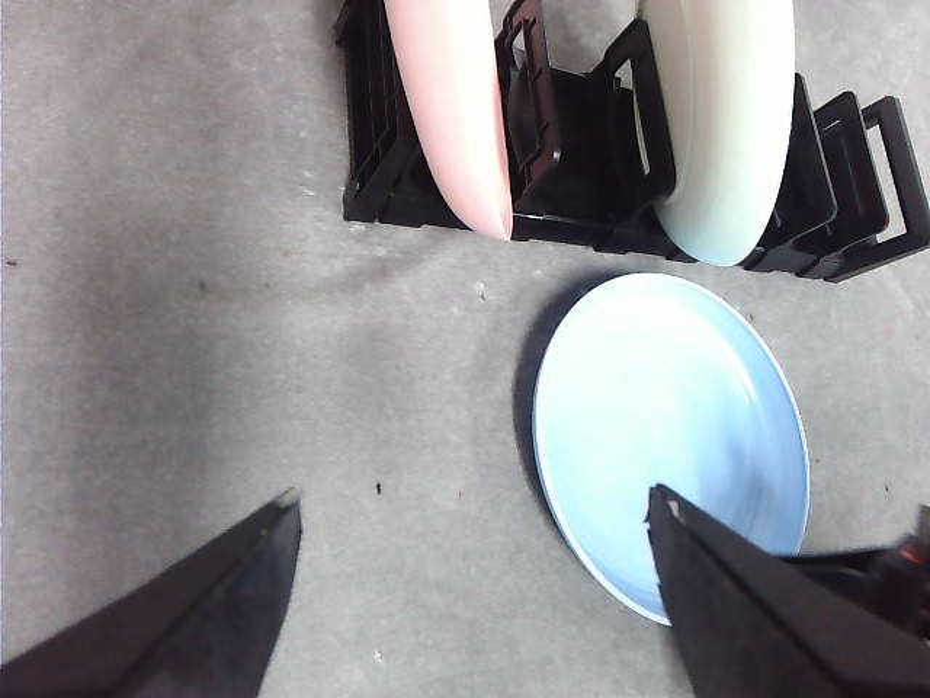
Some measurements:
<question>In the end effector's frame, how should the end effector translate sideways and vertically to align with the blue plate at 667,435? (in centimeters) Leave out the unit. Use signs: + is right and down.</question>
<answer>11.5, 11.8</answer>
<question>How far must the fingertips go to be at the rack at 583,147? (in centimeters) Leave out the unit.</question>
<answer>33.6</answer>
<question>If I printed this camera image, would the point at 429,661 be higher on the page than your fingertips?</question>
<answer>no</answer>
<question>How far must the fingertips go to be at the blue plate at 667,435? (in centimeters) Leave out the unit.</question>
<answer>30.2</answer>
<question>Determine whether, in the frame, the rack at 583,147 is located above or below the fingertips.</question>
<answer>above</answer>
